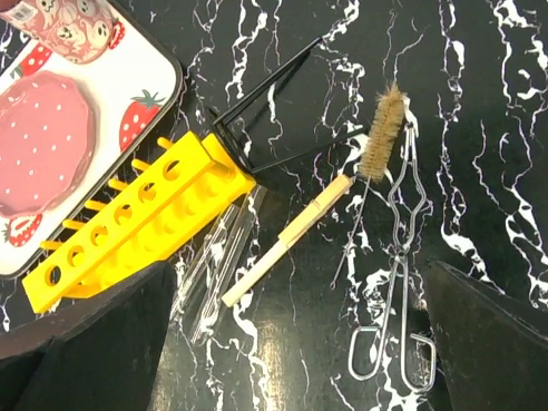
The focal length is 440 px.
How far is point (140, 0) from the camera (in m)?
0.57
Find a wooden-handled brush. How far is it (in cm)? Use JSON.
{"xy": [385, 126], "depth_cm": 41.6}
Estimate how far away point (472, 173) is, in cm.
40.1
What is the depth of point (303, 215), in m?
0.43
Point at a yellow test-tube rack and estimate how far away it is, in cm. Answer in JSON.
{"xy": [126, 226], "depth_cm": 40.0}
